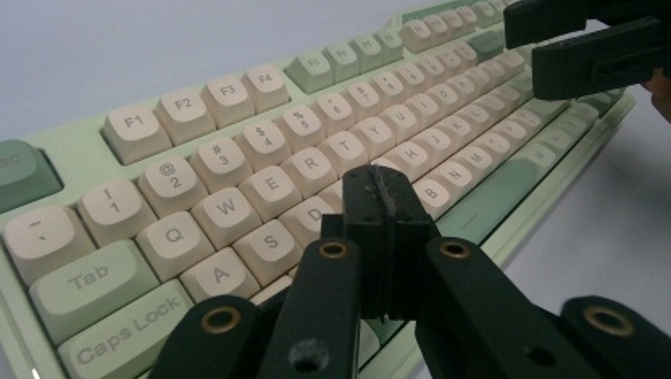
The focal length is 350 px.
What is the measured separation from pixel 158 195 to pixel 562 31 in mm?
220

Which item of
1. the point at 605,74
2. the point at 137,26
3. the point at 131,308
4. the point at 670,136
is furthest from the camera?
the point at 670,136

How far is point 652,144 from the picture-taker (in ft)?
0.890

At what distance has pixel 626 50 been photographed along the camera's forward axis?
13.0 centimetres

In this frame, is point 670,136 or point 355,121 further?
point 670,136

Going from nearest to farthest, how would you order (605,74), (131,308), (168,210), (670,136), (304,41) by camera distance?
1. (131,308)
2. (168,210)
3. (605,74)
4. (304,41)
5. (670,136)

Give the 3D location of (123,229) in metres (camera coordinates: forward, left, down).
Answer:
(0.107, 0.065, 0.012)

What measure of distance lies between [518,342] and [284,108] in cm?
13.3

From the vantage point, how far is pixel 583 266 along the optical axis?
0.597 ft

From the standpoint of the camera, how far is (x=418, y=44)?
212mm

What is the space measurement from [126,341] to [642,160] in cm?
32.9

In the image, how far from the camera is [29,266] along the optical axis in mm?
94

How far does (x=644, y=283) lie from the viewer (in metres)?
0.184

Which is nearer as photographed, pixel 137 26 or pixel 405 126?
pixel 405 126

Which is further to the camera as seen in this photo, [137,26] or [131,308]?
[137,26]

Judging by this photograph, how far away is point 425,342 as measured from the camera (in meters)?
0.075

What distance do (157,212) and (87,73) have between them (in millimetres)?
127

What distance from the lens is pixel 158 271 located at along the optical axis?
105mm

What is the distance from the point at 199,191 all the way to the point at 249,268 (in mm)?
33

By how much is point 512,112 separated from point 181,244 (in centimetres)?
19.1

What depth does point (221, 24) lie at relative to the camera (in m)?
0.243

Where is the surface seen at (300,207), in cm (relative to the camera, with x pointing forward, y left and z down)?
(12.7, 1.3, 0.6)

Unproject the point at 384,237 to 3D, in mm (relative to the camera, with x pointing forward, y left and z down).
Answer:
(80, -11, 11)
